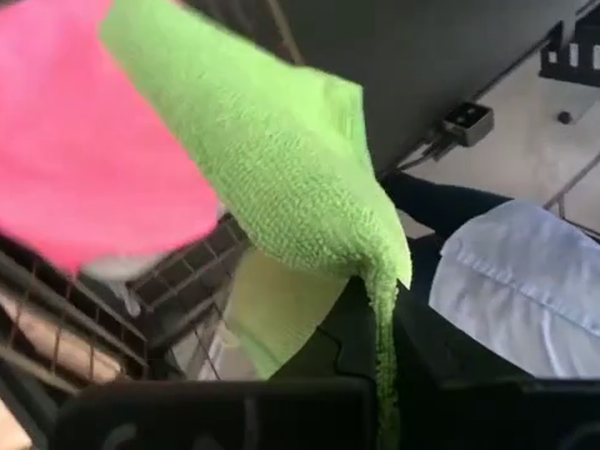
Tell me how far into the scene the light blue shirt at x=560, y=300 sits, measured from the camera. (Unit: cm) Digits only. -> 53.7
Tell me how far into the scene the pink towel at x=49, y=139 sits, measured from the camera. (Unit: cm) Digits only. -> 23.5
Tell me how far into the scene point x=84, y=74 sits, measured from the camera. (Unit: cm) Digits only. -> 23.1
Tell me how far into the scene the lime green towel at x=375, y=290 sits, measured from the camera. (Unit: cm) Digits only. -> 9.3
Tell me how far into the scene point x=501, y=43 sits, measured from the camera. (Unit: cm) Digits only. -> 46.0
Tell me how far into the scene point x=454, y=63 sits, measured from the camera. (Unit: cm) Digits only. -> 44.0
